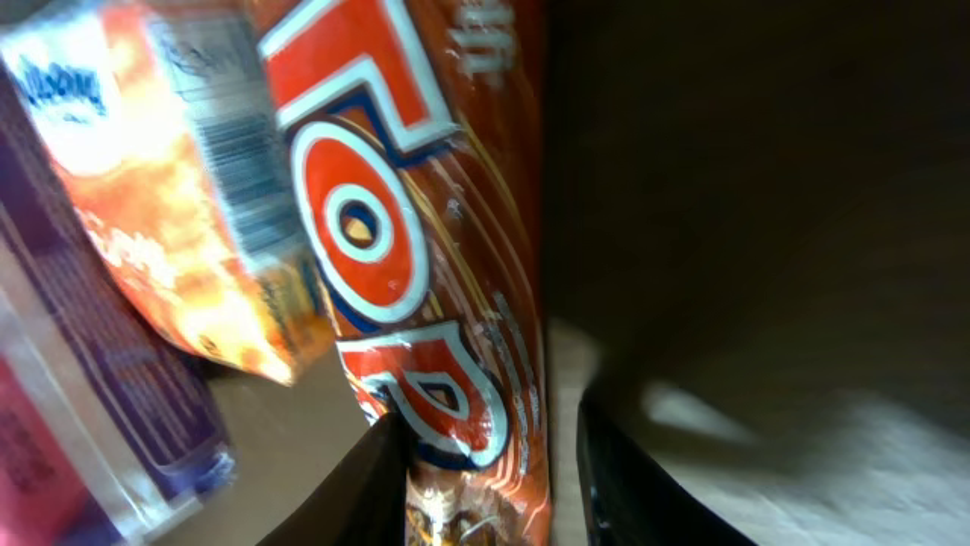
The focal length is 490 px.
Q: To tow the package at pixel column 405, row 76 farther from the packet at pixel column 115, row 457, which way should the robot drag it, left or right?
A: right
Q: Starting at the camera, which would the arm touch after the longer straight move, the packet at pixel column 115, row 457 or the package?
A: the packet
Q: With left and right reversed by mistake, which of the package or the packet at pixel column 115, row 457 would be picked as 'the one on the left'?
A: the package
Q: Using a camera frame where z increases straight out from the lens, is the z value of the packet at pixel column 115, row 457 larger than that of the package?
A: yes
Q: If the left and right halves of the photo were swapped, would the barcode end up in the left half?
A: no
Q: If a horizontal line swept down the image from its top edge, which would it touch first, the packet at pixel column 115, row 457 or the package?
A: the package
